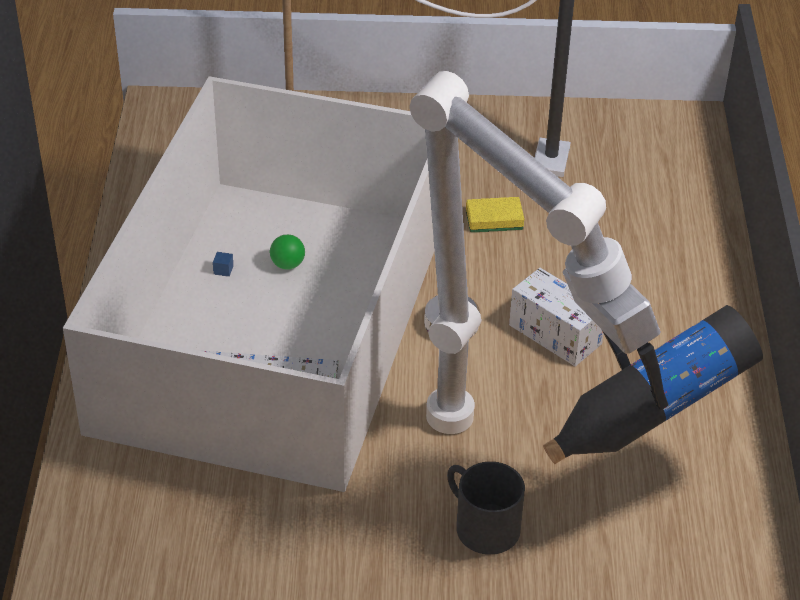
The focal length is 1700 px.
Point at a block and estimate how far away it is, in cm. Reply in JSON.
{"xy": [223, 264], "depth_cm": 270.5}
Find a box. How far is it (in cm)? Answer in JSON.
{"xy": [553, 317], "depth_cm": 256.8}
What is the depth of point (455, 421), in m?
2.47
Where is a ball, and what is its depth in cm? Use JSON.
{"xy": [287, 251], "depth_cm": 269.7}
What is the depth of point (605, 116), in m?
3.05
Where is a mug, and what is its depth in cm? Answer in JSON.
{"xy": [488, 495], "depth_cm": 237.9}
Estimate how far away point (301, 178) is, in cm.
283.1
